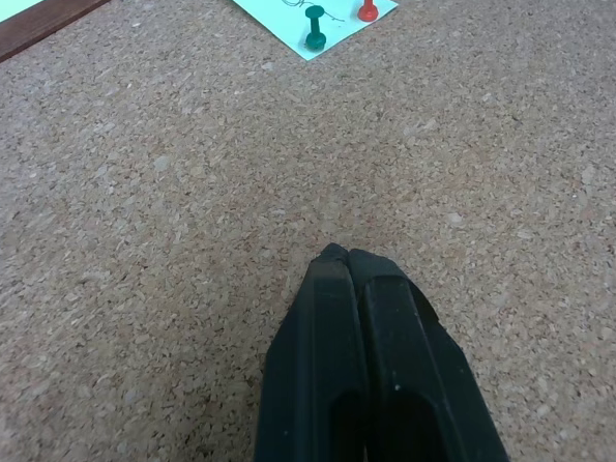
- range the point at (229, 291) to the point at (426, 148) (cm): 8
- the point at (426, 148) vs the point at (281, 5) farther: point at (281, 5)
- the point at (464, 334) vs the point at (110, 197) closest: point at (464, 334)
- the point at (229, 291) z distance from camera (cm): 11
